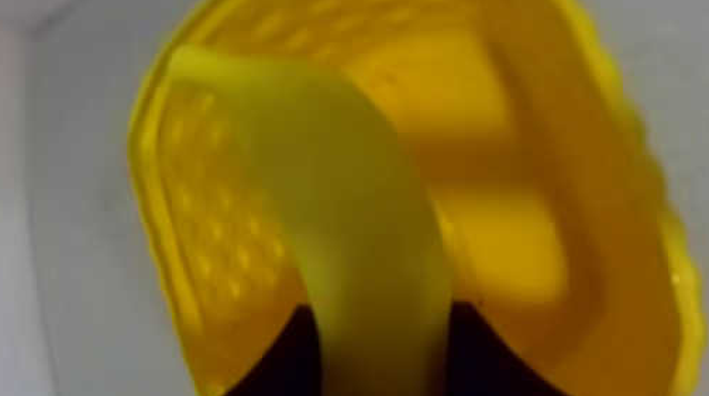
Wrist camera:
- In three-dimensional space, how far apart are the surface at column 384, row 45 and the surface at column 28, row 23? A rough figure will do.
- They're about 42 cm apart.
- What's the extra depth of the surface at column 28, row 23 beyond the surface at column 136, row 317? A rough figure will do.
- Just about 10 cm.
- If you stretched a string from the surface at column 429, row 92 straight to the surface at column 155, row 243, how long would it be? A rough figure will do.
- They're about 16 cm apart.
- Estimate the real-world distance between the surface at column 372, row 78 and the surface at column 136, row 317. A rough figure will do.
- Around 24 cm, point to point.
